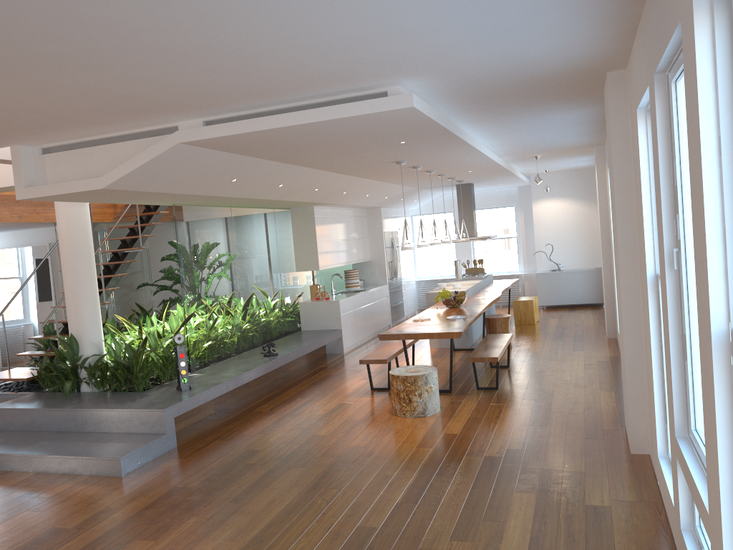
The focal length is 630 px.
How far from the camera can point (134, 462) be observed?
515 centimetres

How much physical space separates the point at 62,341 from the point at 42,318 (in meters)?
4.93

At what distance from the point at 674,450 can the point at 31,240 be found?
35.1 feet

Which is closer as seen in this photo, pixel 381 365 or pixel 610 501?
pixel 610 501

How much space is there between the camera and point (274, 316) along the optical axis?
357 inches

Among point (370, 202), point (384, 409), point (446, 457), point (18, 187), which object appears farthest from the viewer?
point (370, 202)

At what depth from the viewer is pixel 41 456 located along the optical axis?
207 inches

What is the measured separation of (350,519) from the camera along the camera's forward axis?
3.89 m

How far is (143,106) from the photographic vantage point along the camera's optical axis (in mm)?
4229

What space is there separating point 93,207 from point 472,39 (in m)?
7.20

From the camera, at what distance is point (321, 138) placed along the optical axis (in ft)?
16.6

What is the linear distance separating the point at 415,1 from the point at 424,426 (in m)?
3.84

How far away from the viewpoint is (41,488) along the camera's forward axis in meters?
4.91

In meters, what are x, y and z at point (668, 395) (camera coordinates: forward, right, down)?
(3.13, 1.49, 0.60)

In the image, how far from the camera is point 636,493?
12.8 feet

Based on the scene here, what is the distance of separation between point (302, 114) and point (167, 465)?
3.03 metres

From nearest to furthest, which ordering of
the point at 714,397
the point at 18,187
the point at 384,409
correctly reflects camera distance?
1. the point at 714,397
2. the point at 18,187
3. the point at 384,409

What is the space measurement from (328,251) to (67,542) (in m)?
6.58

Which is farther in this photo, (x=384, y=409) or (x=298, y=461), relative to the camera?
(x=384, y=409)

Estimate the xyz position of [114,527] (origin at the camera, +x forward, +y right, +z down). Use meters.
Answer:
(4.07, -1.61, 1.62)

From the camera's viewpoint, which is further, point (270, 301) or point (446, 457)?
point (270, 301)

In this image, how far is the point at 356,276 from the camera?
37.3ft

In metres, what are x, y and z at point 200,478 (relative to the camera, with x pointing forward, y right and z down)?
(4.83, -1.26, 1.54)
